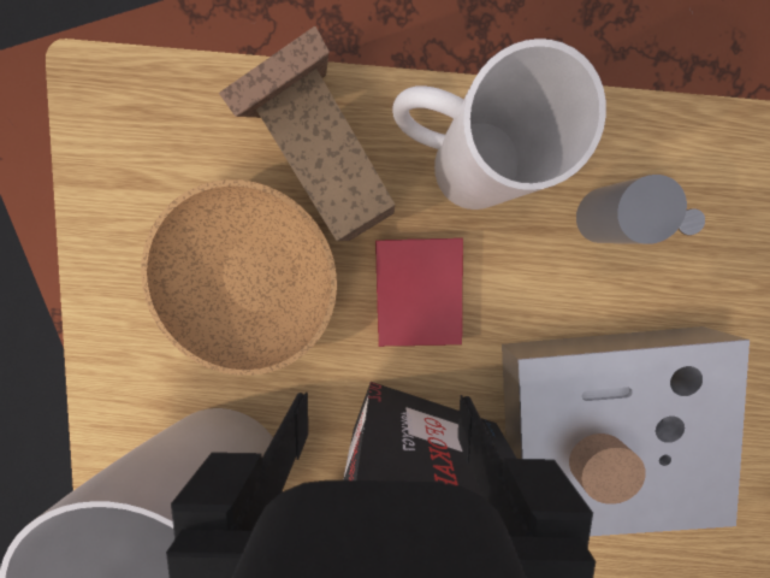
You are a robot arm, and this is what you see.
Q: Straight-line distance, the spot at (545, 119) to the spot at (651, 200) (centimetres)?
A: roughly 8.8 centimetres
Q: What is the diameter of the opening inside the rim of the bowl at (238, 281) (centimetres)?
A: roughly 13.0 centimetres
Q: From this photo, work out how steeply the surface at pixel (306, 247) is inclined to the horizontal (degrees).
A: roughly 40 deg
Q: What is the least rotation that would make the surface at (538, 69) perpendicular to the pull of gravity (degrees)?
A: roughly 90 deg
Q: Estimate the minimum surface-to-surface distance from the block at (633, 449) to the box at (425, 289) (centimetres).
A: roughly 3.7 centimetres
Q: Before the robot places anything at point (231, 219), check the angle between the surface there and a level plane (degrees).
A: roughly 39 deg
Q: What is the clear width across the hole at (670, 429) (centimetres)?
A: roughly 2.2 centimetres
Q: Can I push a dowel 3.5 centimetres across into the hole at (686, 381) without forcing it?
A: no
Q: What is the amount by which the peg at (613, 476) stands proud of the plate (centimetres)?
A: roughly 1.7 centimetres
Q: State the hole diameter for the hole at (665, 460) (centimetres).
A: roughly 0.9 centimetres
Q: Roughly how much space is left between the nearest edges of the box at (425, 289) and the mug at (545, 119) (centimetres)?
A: roughly 2.4 centimetres
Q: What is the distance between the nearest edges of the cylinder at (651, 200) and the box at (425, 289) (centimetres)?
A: roughly 9.4 centimetres
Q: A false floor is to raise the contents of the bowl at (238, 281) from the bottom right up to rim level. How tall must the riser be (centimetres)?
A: roughly 3.8 centimetres
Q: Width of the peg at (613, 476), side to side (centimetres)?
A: roughly 4.5 centimetres
